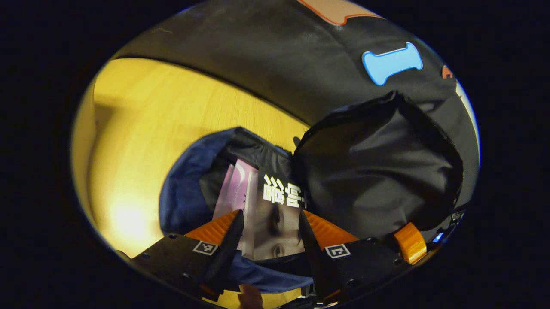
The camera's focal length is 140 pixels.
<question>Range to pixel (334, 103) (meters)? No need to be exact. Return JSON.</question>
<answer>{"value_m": 0.36}</answer>
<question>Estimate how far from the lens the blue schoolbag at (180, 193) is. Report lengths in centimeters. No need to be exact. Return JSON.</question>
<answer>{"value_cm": 14}</answer>
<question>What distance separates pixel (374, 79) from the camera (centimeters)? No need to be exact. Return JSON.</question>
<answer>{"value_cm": 24}</answer>
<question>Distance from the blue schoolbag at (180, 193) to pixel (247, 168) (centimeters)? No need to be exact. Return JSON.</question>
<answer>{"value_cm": 11}</answer>
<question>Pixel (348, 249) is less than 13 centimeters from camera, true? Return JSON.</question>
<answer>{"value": true}</answer>
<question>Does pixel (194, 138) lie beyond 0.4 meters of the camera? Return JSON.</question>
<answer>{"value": false}</answer>
